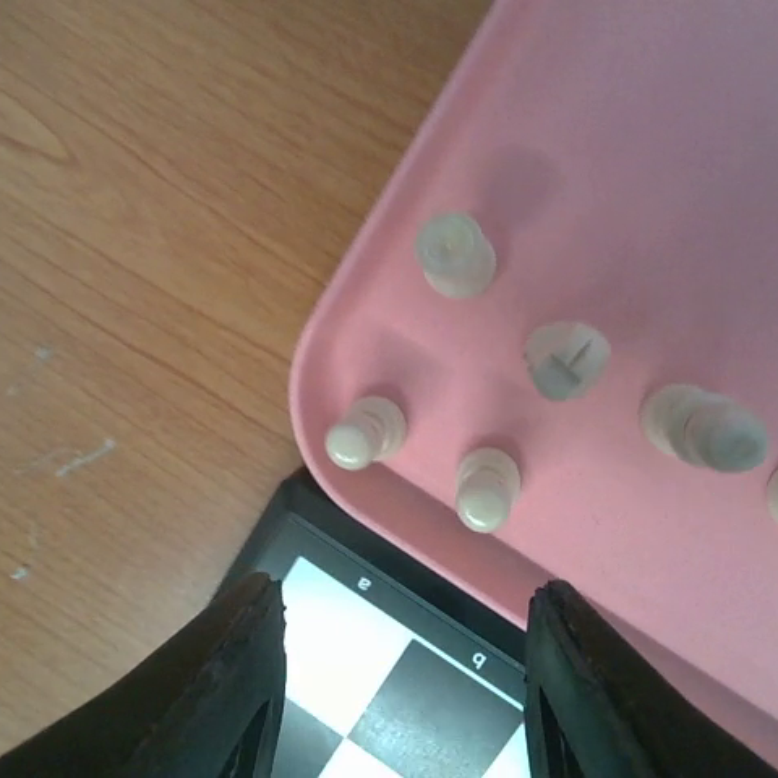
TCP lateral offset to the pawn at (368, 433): left 1 centimetre
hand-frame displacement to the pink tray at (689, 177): right 6 centimetres, up 5 centimetres, forward 8 centimetres
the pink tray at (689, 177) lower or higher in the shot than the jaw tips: higher
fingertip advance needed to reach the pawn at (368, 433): 5 centimetres
